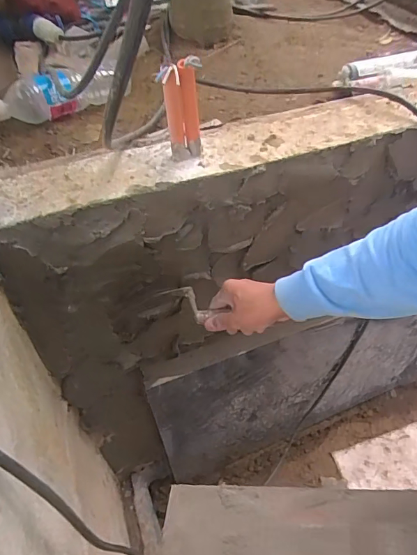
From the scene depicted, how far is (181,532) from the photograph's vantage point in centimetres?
34.2

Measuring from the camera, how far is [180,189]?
56.3 cm

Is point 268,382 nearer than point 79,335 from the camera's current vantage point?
No

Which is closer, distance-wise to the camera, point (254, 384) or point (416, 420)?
point (254, 384)

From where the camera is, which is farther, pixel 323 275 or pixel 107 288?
pixel 107 288

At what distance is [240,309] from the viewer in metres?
0.528

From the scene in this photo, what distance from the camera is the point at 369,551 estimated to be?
0.297 metres

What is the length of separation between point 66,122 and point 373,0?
1178 millimetres

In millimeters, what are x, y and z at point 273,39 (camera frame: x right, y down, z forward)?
(197, -709, 1213)

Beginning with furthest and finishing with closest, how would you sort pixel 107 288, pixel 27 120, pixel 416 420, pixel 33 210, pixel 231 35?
pixel 416 420 > pixel 231 35 > pixel 27 120 > pixel 107 288 > pixel 33 210

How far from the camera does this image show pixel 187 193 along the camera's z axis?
0.570m

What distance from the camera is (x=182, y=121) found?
0.549m

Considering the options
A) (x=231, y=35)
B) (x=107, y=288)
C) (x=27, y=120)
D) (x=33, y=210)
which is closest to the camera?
(x=33, y=210)

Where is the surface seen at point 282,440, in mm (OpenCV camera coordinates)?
(240, 529, 1281)

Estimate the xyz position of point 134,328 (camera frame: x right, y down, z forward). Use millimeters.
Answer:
(-127, 89, 714)

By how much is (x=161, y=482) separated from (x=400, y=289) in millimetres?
1017

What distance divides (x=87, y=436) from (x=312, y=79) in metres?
0.994

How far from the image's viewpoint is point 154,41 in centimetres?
108.0

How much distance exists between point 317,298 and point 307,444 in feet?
3.142

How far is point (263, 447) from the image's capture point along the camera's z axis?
127.3 cm

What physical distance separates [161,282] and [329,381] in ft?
2.213

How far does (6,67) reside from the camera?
101.3cm

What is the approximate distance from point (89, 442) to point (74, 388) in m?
0.174
